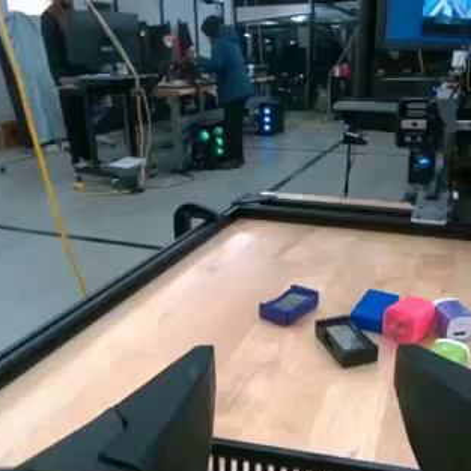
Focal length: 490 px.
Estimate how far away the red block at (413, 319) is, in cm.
45.9
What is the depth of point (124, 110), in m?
4.55
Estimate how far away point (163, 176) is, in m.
4.84
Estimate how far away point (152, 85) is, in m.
4.34
